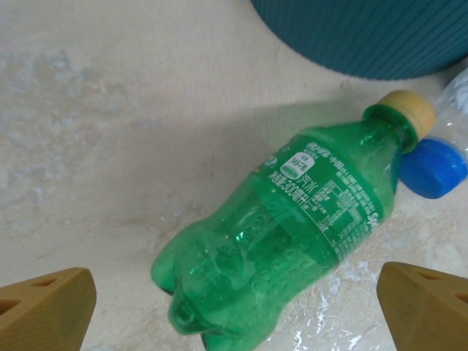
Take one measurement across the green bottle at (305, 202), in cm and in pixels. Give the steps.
Physical size ~ 15.8 cm
Edges: (177, 330), (415, 93)
Size in pixels = sqrt((415 - 177)**2 + (330 - 93)**2) = 336 px
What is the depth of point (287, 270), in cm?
11.4
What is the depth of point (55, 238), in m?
0.17
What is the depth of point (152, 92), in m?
0.19
